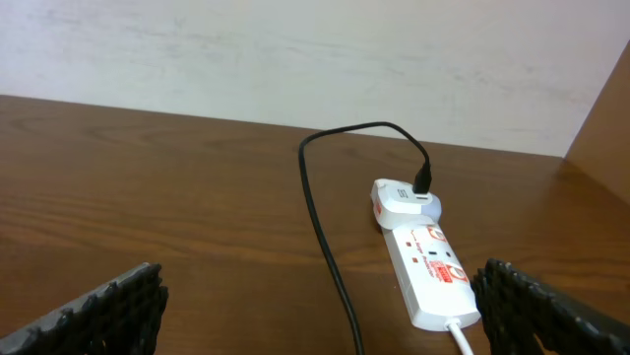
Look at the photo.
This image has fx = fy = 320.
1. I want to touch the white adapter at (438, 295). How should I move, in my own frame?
4.4 inches to the right / 5.7 inches down / 5.6 inches forward
